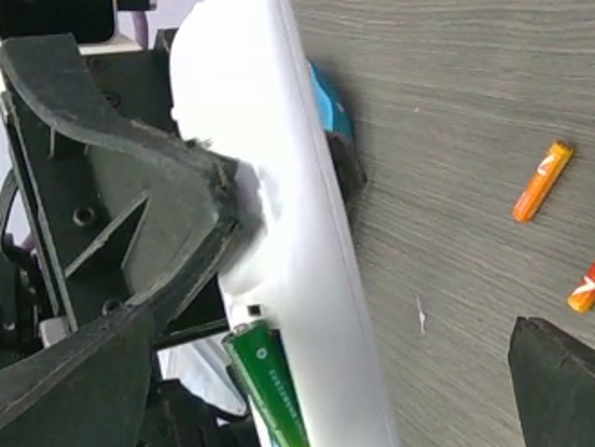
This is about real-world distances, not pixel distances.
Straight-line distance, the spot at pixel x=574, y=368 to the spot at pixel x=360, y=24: 417 millimetres.
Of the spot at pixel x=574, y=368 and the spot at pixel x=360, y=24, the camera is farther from the spot at pixel x=360, y=24.
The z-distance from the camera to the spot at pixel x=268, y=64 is 146 millimetres.
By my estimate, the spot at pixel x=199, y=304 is 212 millimetres from the camera.
